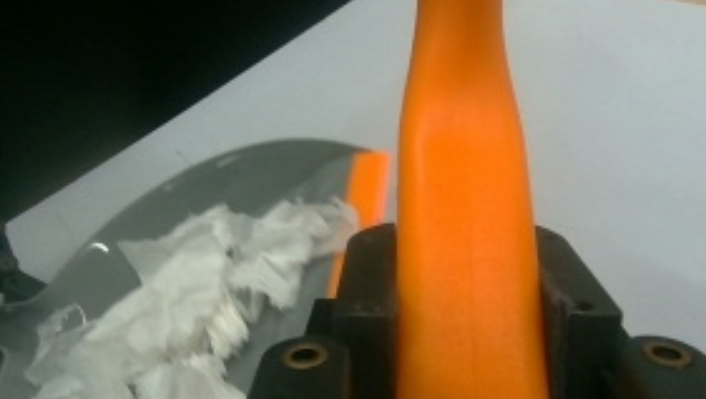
Q1. The surface at (649, 372) and the surface at (275, 242): which one is nearer to the camera? Tell me briefly.
A1. The nearer one is the surface at (649, 372).

Q2. Quick one: depth of the surface at (440, 307) (centimeters)? Roughly is fine. Tell me briefly.
A2. The camera is 8 centimeters from the surface at (440, 307).

Q3. How far are the surface at (440, 307) and the surface at (684, 390) from each other (centimeters)? Roughly is fine. Tell me briefly.
A3. The distance is about 3 centimeters.

Q4. From where this photo was taken, how far away is the surface at (684, 390) (centimeters)? Roughly is fine. Tell me briefly.
A4. 6 centimeters, roughly.

